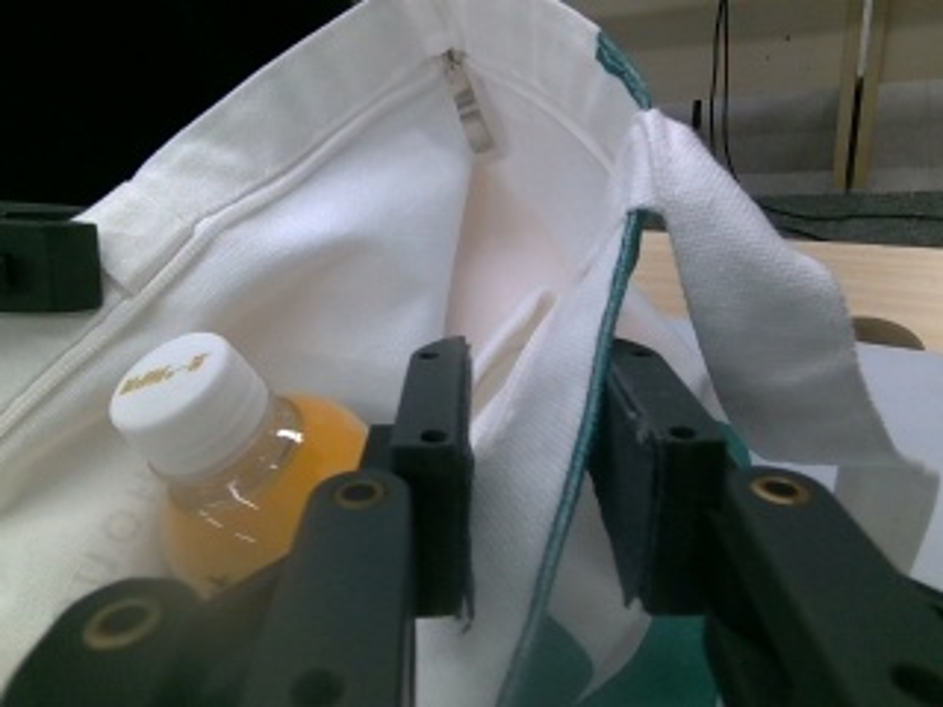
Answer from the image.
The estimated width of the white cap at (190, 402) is 0.029 m.
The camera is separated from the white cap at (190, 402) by 0.136 m.
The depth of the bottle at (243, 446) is 0.146 m.
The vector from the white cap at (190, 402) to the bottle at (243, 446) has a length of 0.017 m.
